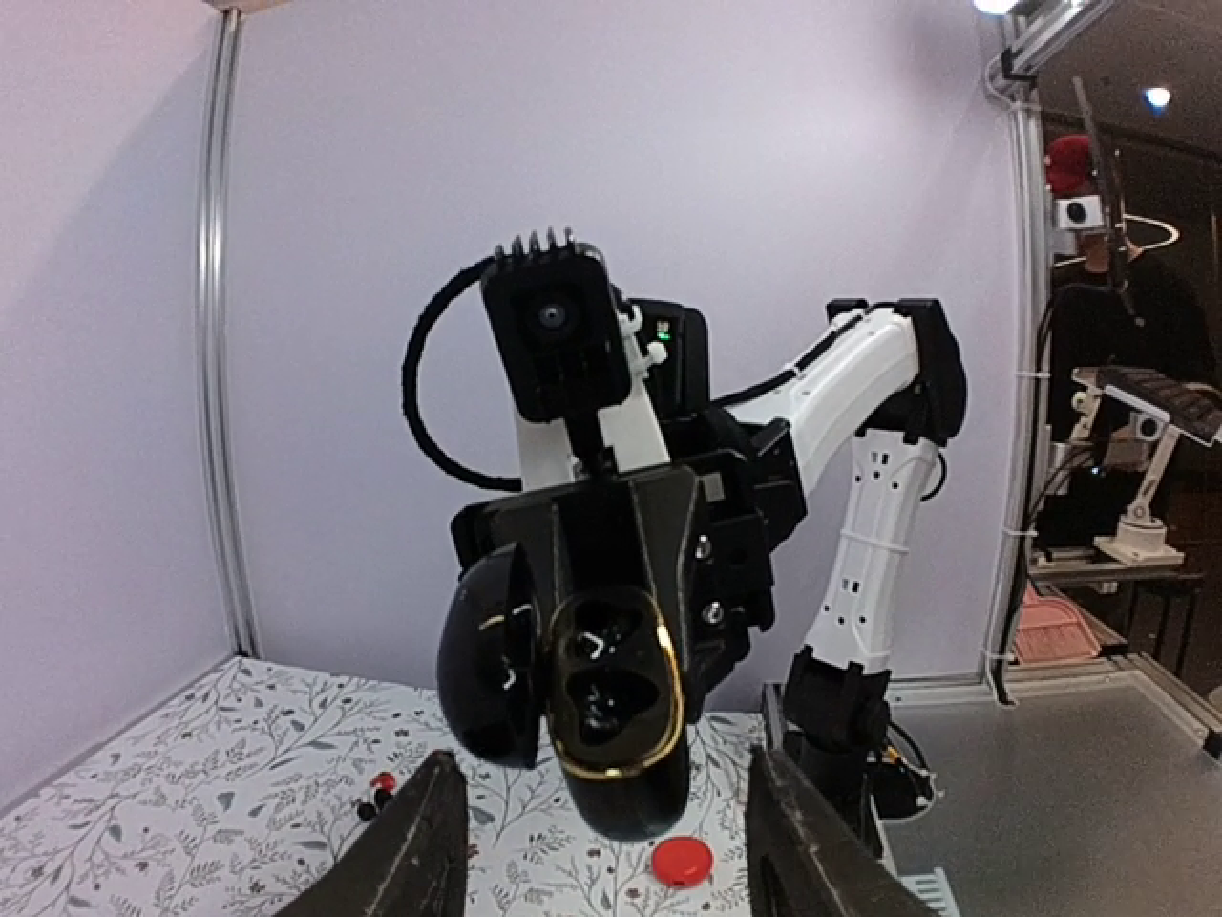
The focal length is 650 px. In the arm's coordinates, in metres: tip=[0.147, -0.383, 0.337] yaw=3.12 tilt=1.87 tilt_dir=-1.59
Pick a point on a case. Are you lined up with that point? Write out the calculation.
Case: at (611, 698)
Going straight down, the gripper lands at: (607, 779)
Offset right in the image ≈ 0.001 m
Offset up in the image ≈ 0.012 m
Image right, in the arm's axes = (cos(yaw), sin(yaw)) = (cos(3.12), sin(3.12)) = (-1.000, 0.022)
Image up, in the arm's axes = (-sin(yaw), cos(yaw)) = (-0.022, -1.000)
Move = offset right * image right + offset up * image up = 0.001 * (-1.000, 0.022) + 0.012 * (-0.022, -1.000) = (-0.001, -0.012) m
Goal = tip + move = (0.147, -0.383) + (-0.001, -0.012) = (0.146, -0.395) m
Distance to move = sqrt((-0.001)^2 + (-0.012)^2) = 0.012 m
Lined up (within 0.02 m)? 0.012 < 0.02, so yes
